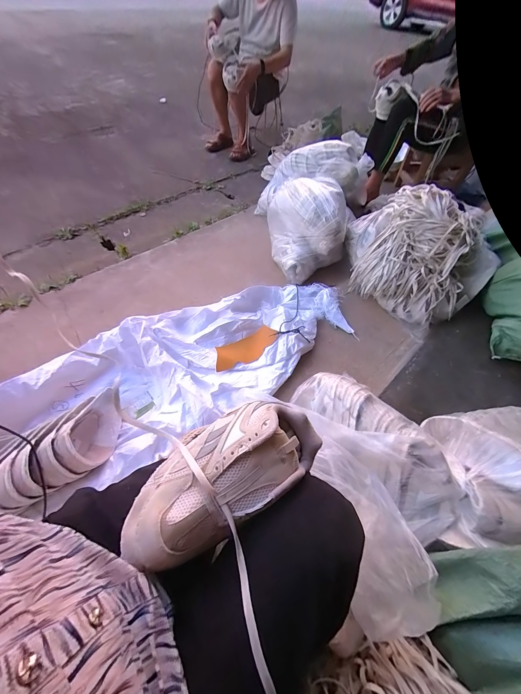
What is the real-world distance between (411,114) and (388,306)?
1061 millimetres

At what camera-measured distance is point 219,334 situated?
3.172 ft

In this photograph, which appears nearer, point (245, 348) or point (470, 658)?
point (470, 658)

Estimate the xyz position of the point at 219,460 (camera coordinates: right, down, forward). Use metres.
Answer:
(-0.047, 0.131, 0.310)

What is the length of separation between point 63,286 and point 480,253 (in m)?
1.685

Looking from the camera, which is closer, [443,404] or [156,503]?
[156,503]

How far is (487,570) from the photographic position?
442mm

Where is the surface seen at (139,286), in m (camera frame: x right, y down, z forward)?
(-0.509, -0.257, 1.138)

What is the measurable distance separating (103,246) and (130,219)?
0.270 m

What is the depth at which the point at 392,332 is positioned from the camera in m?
1.031

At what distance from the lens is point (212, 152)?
7.249 feet

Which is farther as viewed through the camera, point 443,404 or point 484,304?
point 484,304

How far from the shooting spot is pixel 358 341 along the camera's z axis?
1.001 meters

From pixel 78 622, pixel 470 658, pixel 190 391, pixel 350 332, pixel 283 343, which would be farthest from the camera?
pixel 350 332

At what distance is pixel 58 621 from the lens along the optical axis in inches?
7.72

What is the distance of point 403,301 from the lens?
1000 millimetres

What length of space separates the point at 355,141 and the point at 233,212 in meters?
1.312

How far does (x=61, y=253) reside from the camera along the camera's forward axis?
1357 millimetres

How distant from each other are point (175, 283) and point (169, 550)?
1056 millimetres

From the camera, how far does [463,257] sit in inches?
40.23

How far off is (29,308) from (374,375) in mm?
1309

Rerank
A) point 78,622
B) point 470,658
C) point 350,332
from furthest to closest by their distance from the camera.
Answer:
point 350,332 > point 470,658 > point 78,622

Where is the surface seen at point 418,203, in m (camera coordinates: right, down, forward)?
(0.570, -0.516, 0.970)
